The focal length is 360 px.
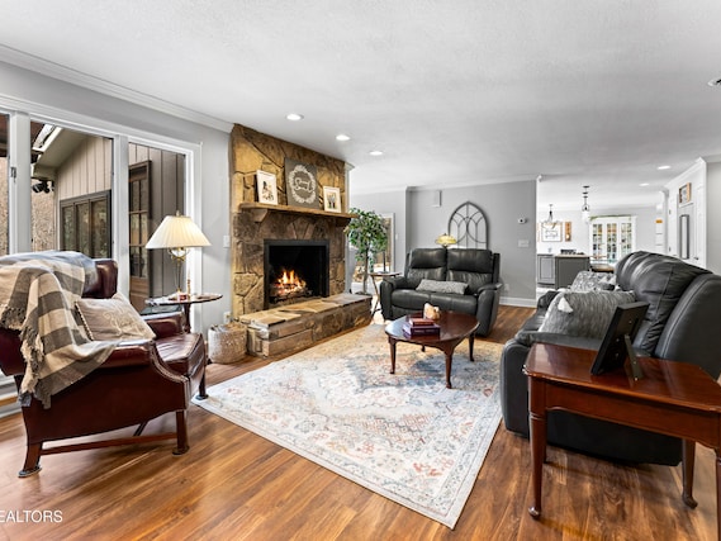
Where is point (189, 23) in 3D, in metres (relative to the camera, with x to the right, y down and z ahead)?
(-0.99, -1.43, 2.07)

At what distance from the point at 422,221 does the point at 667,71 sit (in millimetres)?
5110

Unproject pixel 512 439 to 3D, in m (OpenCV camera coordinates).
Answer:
(0.87, 0.97, 2.08)

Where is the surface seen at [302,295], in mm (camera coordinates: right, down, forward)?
(-800, 347, 4917)

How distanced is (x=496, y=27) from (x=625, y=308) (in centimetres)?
176

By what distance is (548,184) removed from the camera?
292 inches

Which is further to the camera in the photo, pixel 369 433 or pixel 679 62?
pixel 679 62

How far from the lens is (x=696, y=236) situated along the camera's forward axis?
579 cm

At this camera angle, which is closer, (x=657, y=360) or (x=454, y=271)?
(x=657, y=360)

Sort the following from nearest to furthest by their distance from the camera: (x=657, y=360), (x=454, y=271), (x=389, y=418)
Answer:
(x=657, y=360), (x=389, y=418), (x=454, y=271)

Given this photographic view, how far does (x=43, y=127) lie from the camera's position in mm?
2708

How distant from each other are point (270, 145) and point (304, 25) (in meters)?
2.32

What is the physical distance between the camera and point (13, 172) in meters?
2.49

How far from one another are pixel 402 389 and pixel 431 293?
2.13 metres

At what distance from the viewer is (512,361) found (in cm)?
198

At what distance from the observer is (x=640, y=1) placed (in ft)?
6.24

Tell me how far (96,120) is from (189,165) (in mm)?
855

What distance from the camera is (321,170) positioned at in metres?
5.13

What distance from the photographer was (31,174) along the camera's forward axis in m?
2.58

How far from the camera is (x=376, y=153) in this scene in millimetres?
5052

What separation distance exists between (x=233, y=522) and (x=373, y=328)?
3342 mm

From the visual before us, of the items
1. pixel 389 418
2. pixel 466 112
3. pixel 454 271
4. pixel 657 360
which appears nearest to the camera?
pixel 657 360

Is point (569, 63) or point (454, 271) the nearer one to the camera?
point (569, 63)
